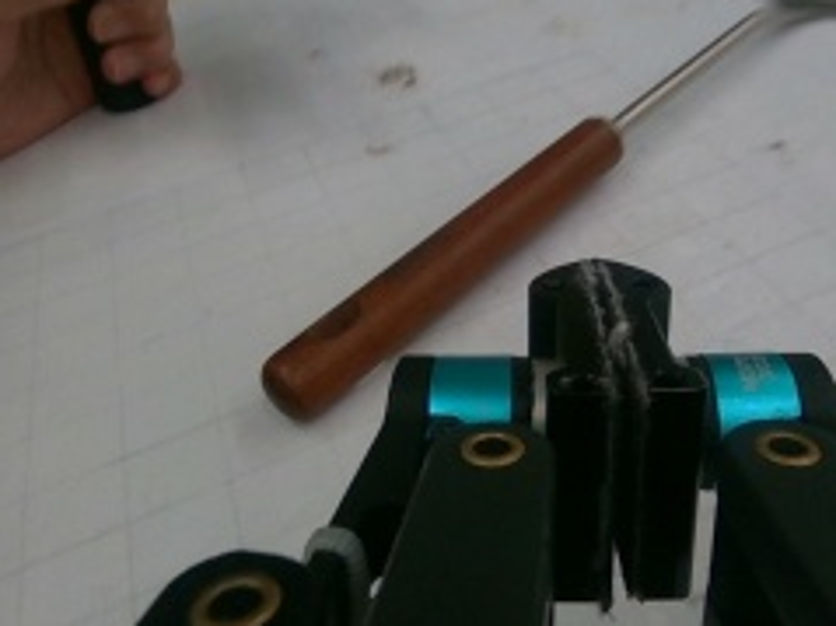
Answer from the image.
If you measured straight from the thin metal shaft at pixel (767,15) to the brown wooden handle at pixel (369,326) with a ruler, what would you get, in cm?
Looks like 22.4 cm.
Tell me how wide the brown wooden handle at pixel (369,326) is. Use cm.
That'd be about 1.7 cm.
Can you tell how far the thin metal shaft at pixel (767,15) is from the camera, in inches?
I'd estimate 12.3 in.
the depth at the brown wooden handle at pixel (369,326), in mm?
About 189 mm.
